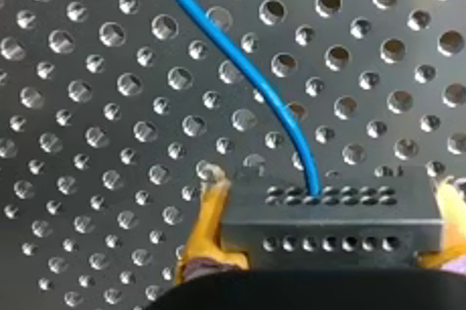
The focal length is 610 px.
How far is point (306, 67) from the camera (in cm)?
22.4
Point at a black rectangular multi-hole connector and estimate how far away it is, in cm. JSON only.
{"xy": [363, 225], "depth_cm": 11.5}
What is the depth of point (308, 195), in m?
0.12
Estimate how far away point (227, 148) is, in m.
0.24
